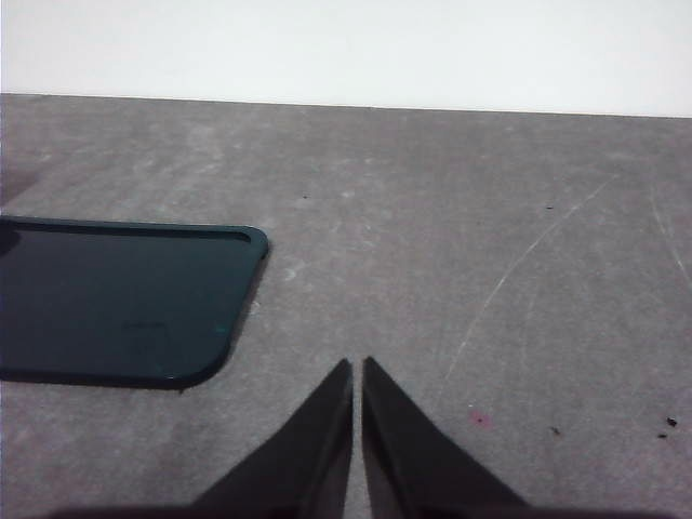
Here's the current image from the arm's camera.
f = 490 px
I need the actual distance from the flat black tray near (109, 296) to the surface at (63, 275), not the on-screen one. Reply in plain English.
About 4.8cm apart.
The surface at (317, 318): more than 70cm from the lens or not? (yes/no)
no
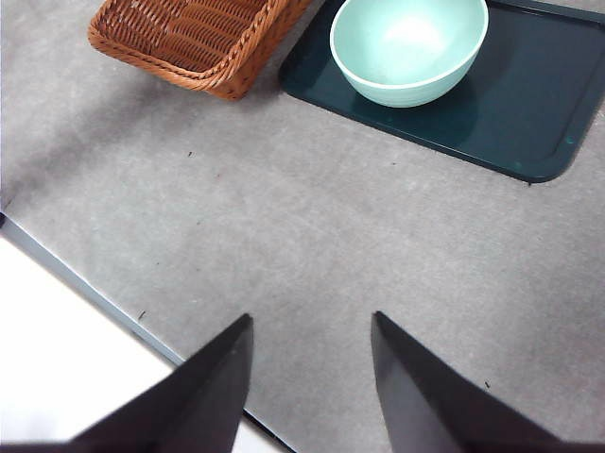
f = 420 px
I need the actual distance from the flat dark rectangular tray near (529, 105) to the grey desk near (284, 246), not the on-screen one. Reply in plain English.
About 22.8cm apart.
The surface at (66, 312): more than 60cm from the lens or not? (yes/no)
no
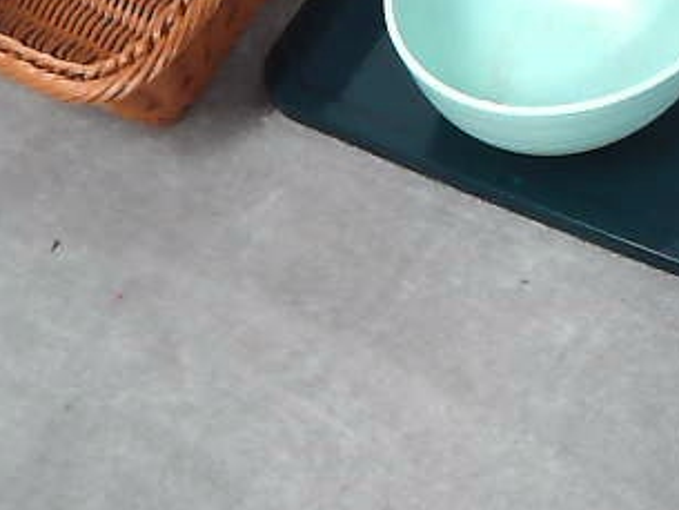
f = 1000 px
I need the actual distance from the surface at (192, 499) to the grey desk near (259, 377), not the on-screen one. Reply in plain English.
About 5.2cm apart.
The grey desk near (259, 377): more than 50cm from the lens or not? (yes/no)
no
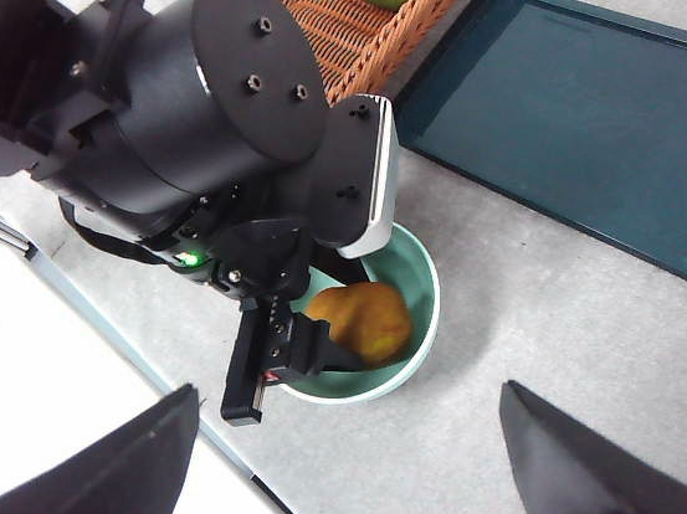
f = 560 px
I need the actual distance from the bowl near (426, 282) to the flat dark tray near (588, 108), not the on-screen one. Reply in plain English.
About 17.7cm apart.
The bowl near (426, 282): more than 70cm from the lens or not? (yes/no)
no
